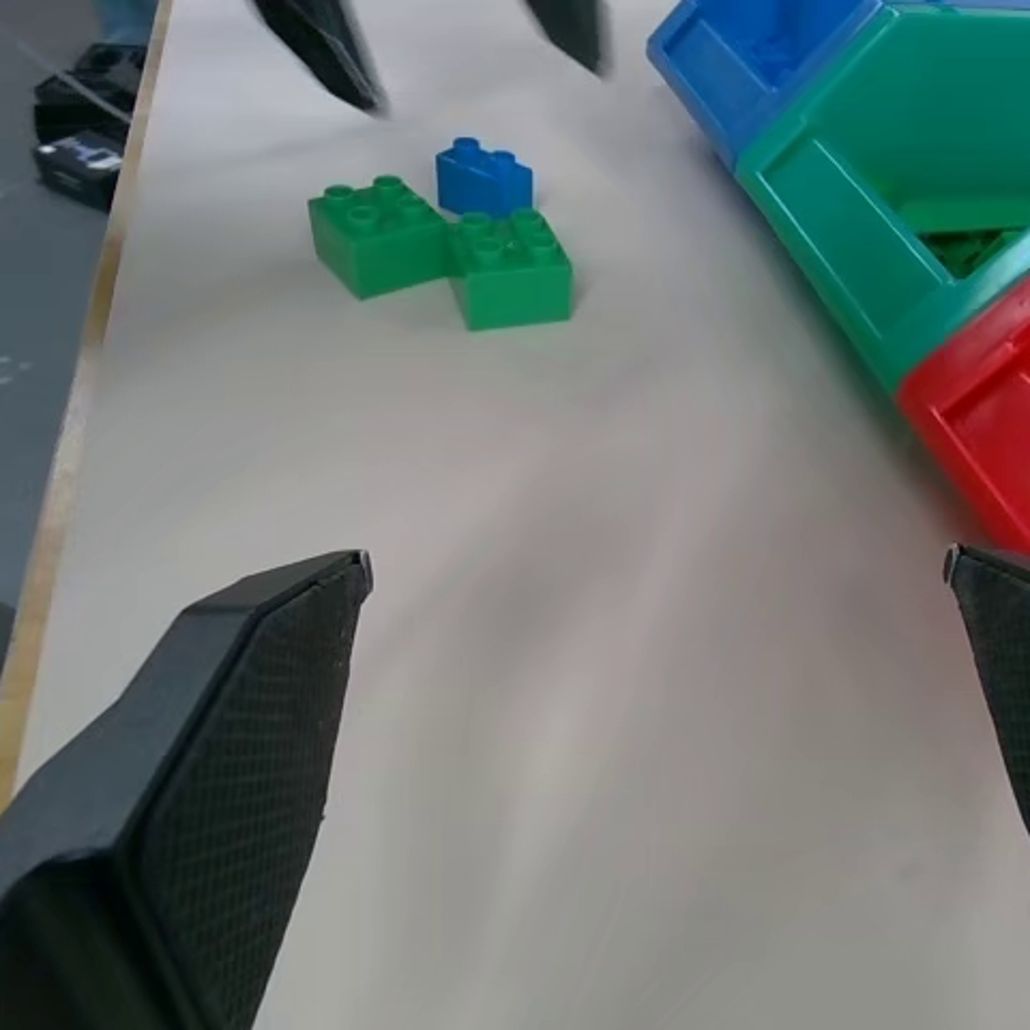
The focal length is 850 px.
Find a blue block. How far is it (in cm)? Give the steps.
Position in the image: (479, 181)
Edges: (436, 178), (531, 178)
Size in the image = 531 − 436 = 95 px
Actual size ≈ 3.3 cm
Distance from the camera = focal length × actual size ÷ size in the image = 850 × 3.3 ÷ 95 = 29.5 cm
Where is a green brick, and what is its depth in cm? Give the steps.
Position in the image: (380, 237)
Edges: (317, 248), (445, 222)
Size in the image = √((445 − 317)² + (248 − 222)²) = 131 px
Actual size ≈ 4.1 cm
Distance from the camera = focal length × actual size ÷ size in the image = 850 × 4.1 ÷ 131 = 26.6 cm
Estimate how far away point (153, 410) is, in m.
0.209
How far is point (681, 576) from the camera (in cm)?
18.8
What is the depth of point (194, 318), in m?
0.238
